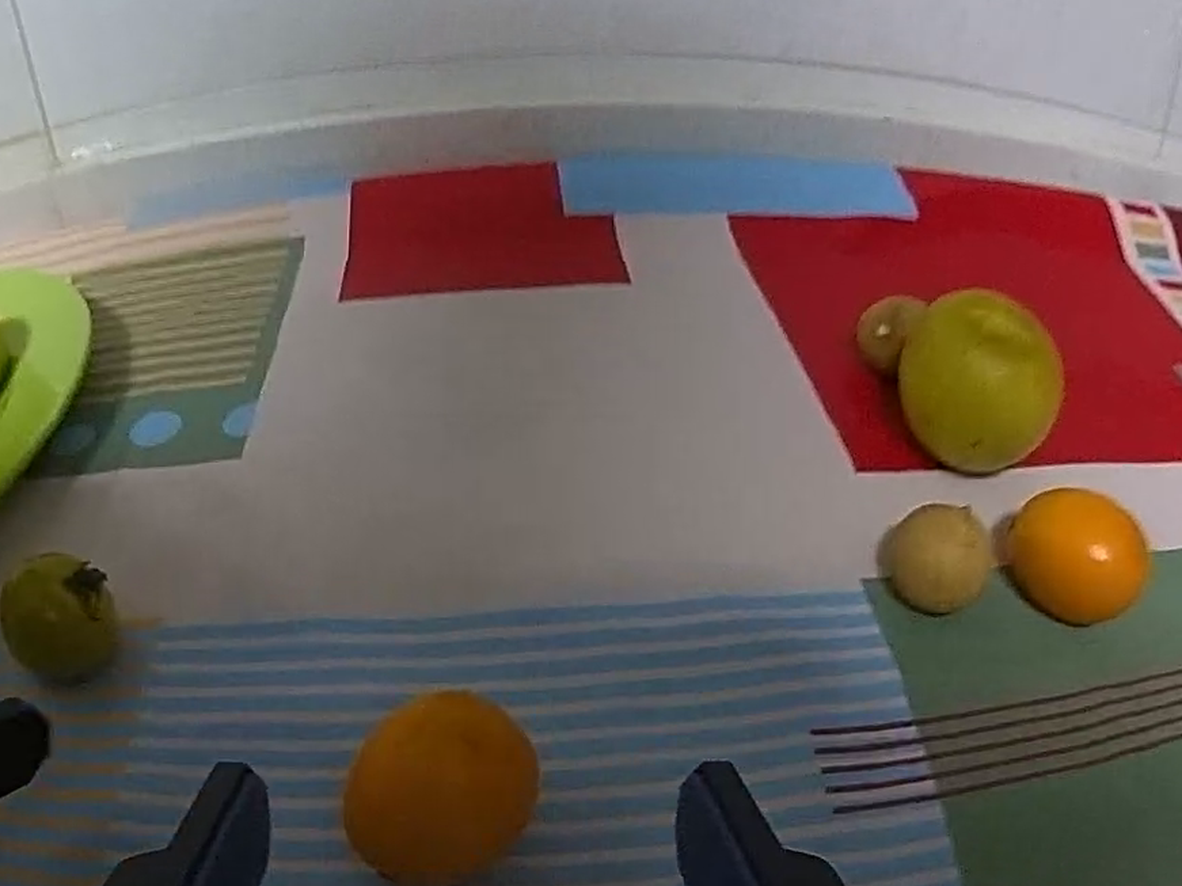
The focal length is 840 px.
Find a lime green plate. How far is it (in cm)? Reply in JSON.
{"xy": [41, 379], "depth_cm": 25.0}
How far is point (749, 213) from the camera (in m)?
0.314
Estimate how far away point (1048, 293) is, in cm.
27.6
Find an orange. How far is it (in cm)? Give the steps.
Location: (441, 788)
Edge pixels: (377, 873), (504, 709)
Span in the image = √((504 − 377)² + (873 − 709)²) = 207 px
Physical span ≈ 3.6 cm
Distance from the camera = focal length × physical span ÷ span in the image = 840 × 3.6 ÷ 207 = 14.6 cm
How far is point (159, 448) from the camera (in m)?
0.241
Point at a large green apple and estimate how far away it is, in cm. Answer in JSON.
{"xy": [980, 379], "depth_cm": 18.5}
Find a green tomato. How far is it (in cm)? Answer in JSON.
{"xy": [57, 616], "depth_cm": 17.0}
